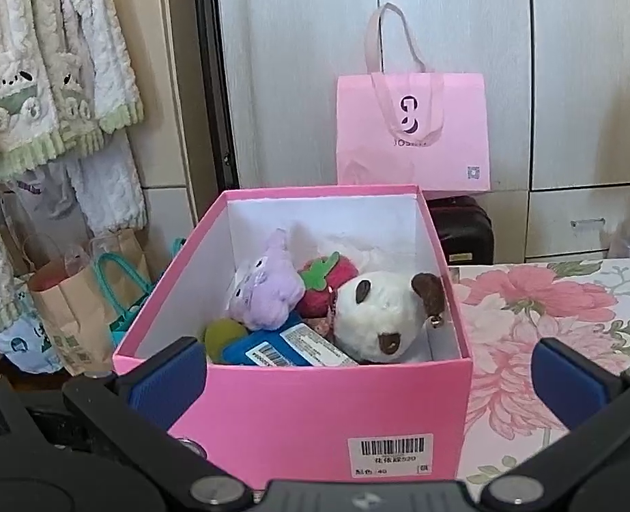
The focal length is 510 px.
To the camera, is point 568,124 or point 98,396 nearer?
point 98,396

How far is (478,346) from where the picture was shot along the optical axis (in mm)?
433

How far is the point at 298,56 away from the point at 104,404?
1081 millimetres

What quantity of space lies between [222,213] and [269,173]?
692 millimetres

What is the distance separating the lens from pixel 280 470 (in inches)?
11.87

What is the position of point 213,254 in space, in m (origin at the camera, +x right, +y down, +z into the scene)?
(-0.097, -0.001, 0.479)

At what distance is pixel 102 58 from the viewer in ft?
3.385

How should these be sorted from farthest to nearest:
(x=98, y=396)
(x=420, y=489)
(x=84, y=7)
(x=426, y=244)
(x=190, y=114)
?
(x=190, y=114), (x=84, y=7), (x=426, y=244), (x=98, y=396), (x=420, y=489)

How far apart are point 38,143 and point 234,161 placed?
480 millimetres

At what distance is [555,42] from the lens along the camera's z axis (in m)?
1.006

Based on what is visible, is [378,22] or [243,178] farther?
[243,178]

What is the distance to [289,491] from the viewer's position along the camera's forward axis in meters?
0.063

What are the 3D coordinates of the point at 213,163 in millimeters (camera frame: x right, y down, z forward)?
(-293, -261, 1421)

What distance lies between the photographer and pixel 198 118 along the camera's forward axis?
133.3 centimetres

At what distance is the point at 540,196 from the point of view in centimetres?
117.5

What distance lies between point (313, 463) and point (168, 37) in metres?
1.143

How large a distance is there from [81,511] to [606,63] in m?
1.299

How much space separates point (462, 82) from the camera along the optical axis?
38.78 inches

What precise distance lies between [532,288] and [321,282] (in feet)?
0.776

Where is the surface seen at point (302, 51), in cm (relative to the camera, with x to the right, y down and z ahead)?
(-3.4, -44.7, 105.7)

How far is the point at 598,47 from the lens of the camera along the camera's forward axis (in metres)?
1.001

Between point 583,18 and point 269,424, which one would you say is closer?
point 269,424

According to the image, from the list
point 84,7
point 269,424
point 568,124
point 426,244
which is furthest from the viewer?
point 568,124
